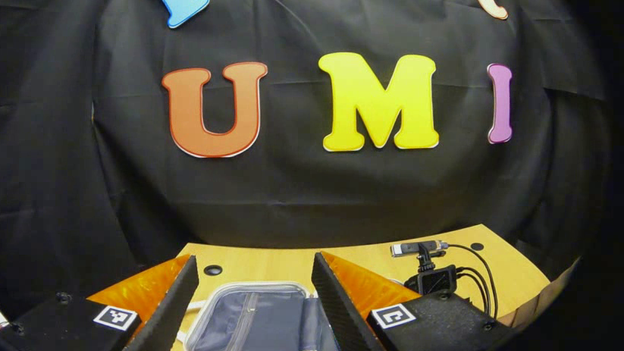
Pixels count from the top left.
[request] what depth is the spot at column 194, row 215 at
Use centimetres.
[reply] Roughly 63.8cm.
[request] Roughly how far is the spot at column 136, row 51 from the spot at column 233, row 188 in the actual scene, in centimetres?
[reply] I'd say 56.3cm.
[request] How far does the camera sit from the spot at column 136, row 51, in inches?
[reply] Roughly 18.9in.
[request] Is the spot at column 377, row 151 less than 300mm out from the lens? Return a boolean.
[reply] False
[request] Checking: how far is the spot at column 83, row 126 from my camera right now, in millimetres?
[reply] Its depth is about 458mm.
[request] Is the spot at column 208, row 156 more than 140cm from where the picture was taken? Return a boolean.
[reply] False
